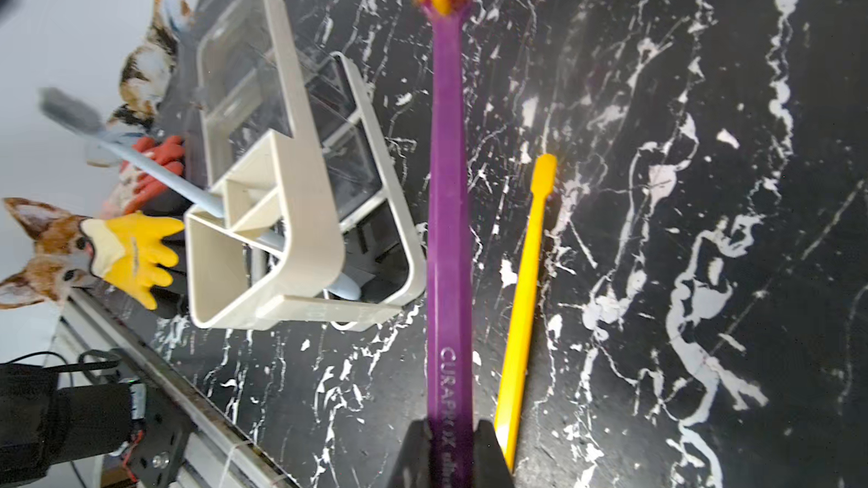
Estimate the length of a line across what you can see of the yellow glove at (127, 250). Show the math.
Physical size ≈ 8.8 cm
Edges: (120, 289), (134, 213)
Apparent size = √((134 − 120)² + (289 − 213)²) = 77 px
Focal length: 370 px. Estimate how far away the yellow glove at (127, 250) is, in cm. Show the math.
Distance from the camera = focal length × physical size ÷ apparent size = 370 × 8.8 ÷ 77 = 42.3 cm
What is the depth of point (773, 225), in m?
0.174
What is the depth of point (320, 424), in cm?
28.1
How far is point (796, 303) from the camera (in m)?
0.165
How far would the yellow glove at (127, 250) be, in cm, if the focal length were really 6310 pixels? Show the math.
Distance from the camera = focal length × physical size ÷ apparent size = 6310 × 8.8 ÷ 77 = 721.1 cm
